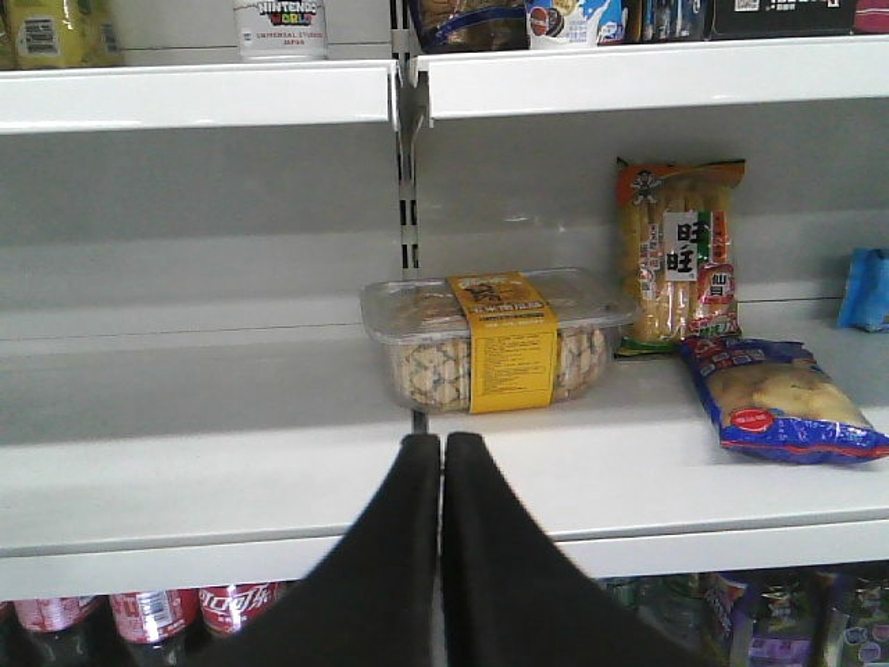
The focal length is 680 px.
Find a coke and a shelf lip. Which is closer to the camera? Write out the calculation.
Coke: pixel (156, 624), depth ~ 63.0 cm
Shelf lip: pixel (628, 77), depth ~ 34.4 cm
Comparison: 34.4 < 63.0
Closer to the camera: shelf lip
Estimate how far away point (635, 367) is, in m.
0.689
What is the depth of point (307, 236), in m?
0.748
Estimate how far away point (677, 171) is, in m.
0.698
